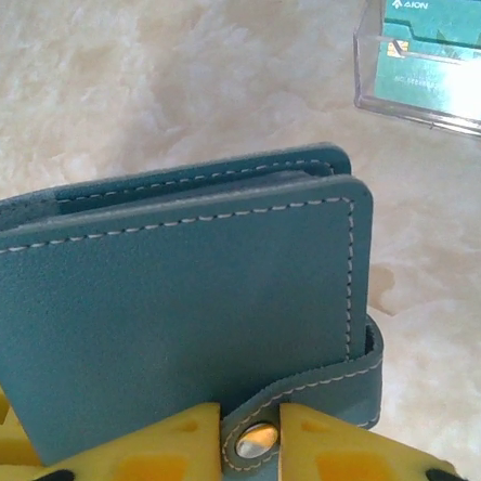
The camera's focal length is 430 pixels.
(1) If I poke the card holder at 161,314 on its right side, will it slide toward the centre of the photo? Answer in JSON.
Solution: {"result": "no"}
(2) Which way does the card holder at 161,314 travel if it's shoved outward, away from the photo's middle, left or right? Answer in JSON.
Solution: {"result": "left"}
